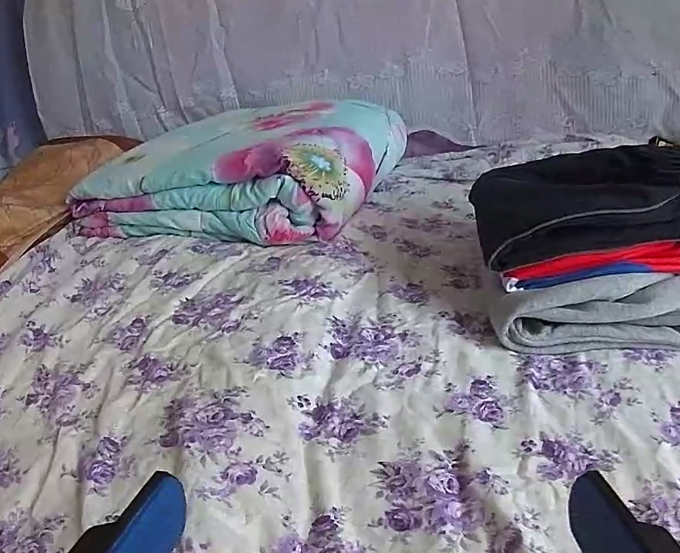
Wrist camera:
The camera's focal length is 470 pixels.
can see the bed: 1
